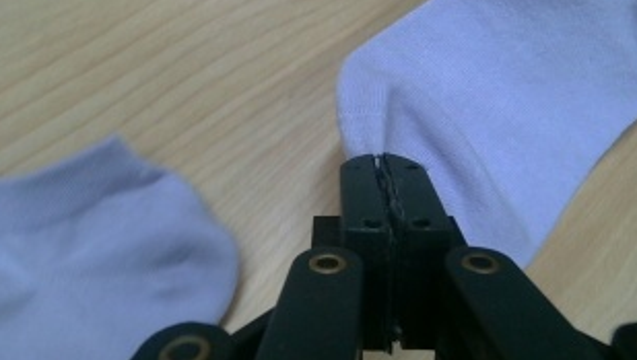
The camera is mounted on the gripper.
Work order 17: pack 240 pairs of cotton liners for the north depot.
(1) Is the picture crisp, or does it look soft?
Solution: The picture looks somewhat soft and grainy, without much fine detail.
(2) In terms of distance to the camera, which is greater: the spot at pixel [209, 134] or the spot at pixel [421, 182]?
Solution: spot at pixel [209, 134]
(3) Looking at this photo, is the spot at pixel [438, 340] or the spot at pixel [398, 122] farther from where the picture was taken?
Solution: spot at pixel [398, 122]
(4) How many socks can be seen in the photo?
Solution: Two socks can be seen.
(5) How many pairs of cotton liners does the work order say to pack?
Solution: 240 pairs
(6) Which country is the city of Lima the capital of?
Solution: Peru
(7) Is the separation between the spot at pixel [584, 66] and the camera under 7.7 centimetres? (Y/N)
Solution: N.
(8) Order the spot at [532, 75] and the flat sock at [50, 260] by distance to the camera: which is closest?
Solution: flat sock
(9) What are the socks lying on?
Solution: The socks are lying on a surface with a light wood grain.
